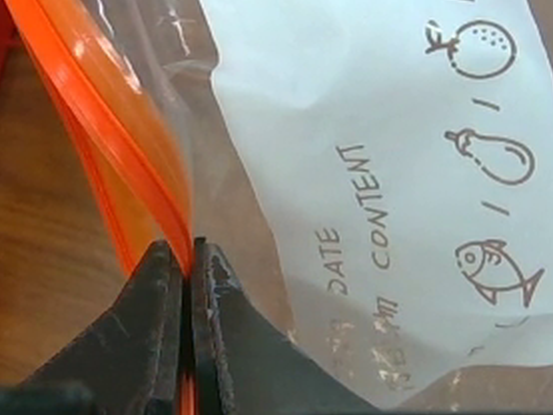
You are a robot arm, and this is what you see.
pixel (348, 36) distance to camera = 203 millimeters
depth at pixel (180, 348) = 102 millimeters
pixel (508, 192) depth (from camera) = 225 millimeters
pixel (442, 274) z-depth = 222 millimeters
